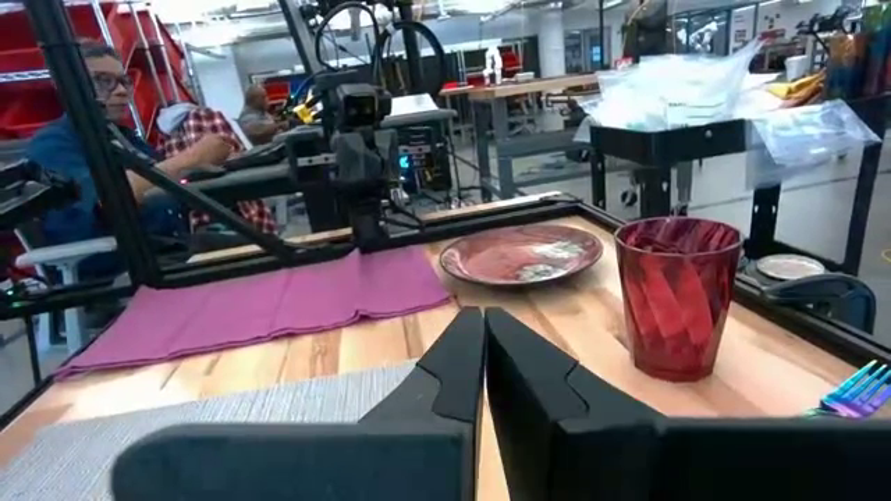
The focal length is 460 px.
Prompt: Direction check: does moving the red plate at (524,255) to the red cup mean going left or right in the image?
Response: Right

Prompt: Would getting the red cup to the red plate at (524,255) involve moving it closer to the camera or farther from the camera?
Response: Farther

